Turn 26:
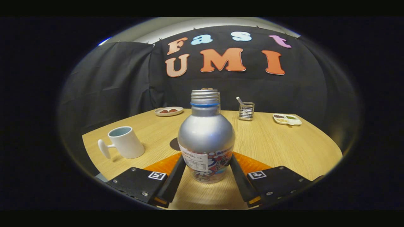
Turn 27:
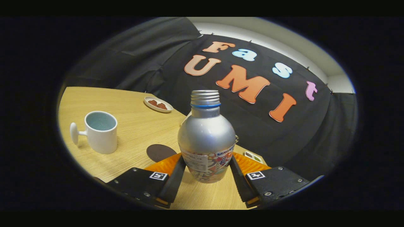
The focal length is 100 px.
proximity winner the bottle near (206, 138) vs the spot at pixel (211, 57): the bottle near (206, 138)
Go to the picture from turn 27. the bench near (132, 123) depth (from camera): 0.311 metres
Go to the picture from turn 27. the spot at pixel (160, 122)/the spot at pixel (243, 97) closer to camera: the spot at pixel (160, 122)
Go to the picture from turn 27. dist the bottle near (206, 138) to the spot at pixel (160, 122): 0.422 metres
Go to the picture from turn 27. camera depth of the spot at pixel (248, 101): 0.759 metres
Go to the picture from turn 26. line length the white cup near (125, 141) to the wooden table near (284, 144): 0.451 metres
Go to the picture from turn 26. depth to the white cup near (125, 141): 0.189 metres
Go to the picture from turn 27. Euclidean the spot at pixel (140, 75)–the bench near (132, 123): 0.698 metres
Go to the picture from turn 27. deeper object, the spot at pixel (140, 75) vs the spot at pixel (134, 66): the spot at pixel (140, 75)
